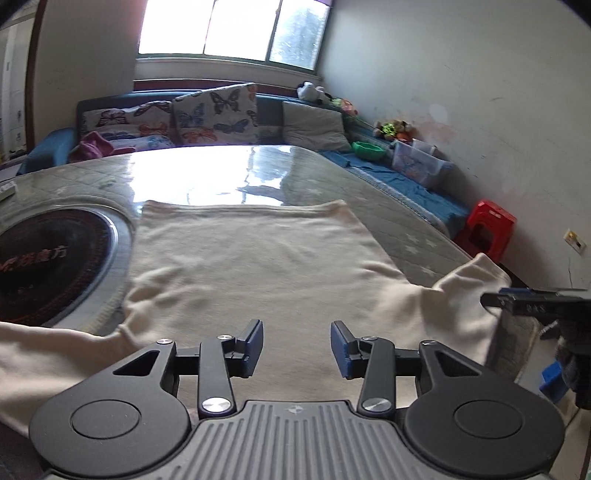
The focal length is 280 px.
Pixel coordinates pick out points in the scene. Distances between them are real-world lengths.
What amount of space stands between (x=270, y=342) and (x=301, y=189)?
322 mm

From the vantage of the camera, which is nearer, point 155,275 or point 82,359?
point 82,359

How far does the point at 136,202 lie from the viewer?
33.0 centimetres

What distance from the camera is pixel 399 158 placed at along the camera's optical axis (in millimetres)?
1939

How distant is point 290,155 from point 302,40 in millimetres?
2906

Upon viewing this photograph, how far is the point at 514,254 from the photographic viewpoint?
5.038 ft

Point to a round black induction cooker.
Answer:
(52, 258)

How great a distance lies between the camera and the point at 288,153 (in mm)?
642

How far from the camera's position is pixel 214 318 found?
0.670 ft

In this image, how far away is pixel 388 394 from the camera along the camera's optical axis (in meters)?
0.07

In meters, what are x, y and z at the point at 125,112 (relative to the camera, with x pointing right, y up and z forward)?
(-1.064, 0.916, 1.277)

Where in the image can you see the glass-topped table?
(207, 173)

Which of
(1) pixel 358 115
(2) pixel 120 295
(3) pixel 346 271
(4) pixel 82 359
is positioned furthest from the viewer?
(1) pixel 358 115

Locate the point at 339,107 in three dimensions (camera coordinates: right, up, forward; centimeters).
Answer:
(41.0, 145.6, 231.3)

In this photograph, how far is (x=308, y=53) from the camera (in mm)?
2563

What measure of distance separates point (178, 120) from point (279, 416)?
1.91m

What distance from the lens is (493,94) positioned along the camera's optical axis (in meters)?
1.34

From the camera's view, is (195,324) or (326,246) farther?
(326,246)

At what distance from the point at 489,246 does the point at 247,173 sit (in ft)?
5.61
